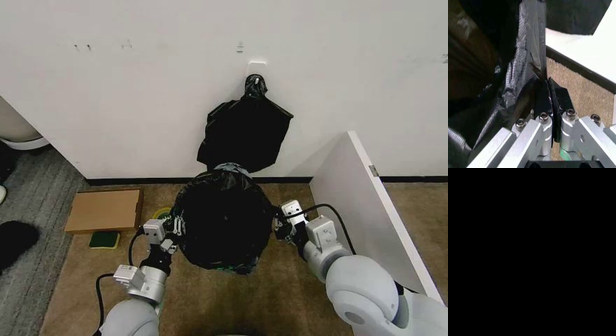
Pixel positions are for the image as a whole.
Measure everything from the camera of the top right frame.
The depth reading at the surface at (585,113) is 20.7 in.
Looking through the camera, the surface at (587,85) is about 22.4 in away.
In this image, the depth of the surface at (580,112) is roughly 20.7 in.
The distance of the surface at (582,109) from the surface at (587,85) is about 4.0 in.
